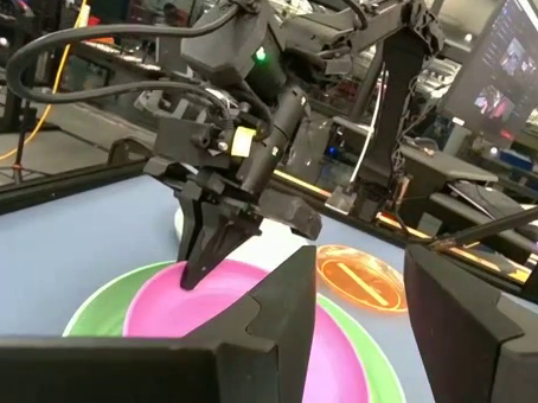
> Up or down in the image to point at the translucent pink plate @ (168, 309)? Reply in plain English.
Down, in the image.
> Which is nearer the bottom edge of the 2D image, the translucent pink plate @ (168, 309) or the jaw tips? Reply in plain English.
The translucent pink plate @ (168, 309) is closer to the bottom edge than the jaw tips.
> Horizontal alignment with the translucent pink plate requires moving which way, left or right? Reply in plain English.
Left, I think.
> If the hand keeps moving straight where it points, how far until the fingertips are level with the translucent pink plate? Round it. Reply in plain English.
Roughly 16 centimeters.
